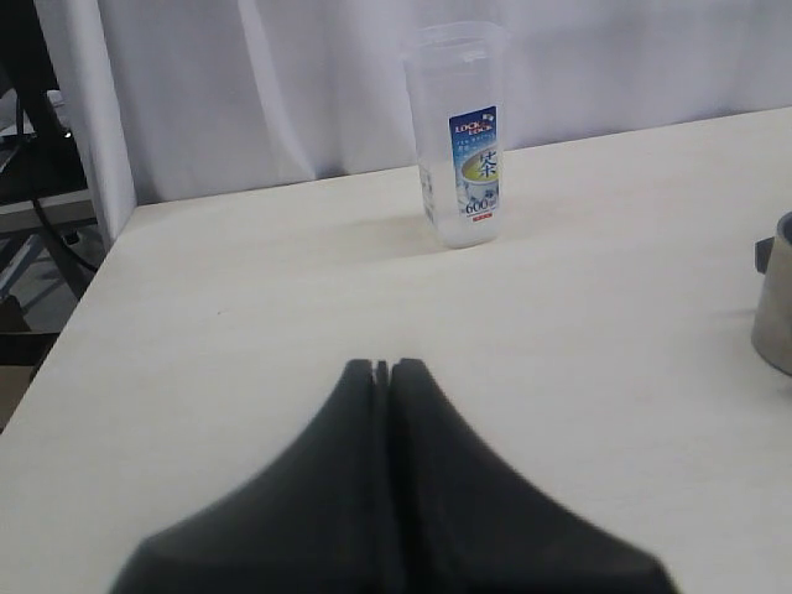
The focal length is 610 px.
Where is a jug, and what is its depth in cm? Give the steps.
Location: (460, 137)
Edge pixels: (415, 134), (503, 134)
Apparent size = 503 - 415 = 88 px
True size ≈ 6.9 cm
Depth = focal length * true size / apparent size = 610 * 6.9 / 88 = 47.8 cm
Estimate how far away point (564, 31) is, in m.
0.627
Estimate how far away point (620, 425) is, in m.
0.343
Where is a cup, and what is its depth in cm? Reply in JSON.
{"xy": [779, 311], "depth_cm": 35.3}
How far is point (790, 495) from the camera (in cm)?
29.4
